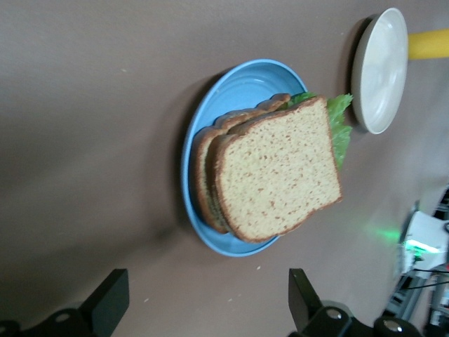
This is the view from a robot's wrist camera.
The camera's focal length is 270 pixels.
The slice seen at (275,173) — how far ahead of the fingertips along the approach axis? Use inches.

3.5 inches in the pointing direction.

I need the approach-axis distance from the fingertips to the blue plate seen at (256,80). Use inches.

Looks like 4.5 inches.

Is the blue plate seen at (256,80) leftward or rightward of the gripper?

My answer: right.

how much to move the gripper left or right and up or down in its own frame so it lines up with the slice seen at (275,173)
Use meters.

Move the gripper 0.054 meters right and 0.053 meters up.

